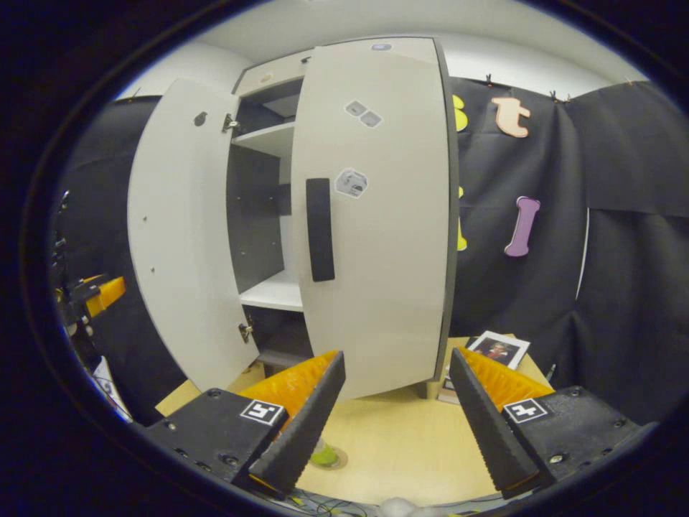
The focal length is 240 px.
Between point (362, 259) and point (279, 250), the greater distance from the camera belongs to point (279, 250).
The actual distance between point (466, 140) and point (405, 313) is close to 866 millimetres.
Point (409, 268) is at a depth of 361 millimetres.
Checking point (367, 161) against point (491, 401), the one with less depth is point (491, 401).
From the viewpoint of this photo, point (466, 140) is 746 millimetres away.
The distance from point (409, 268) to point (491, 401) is 303 millimetres.
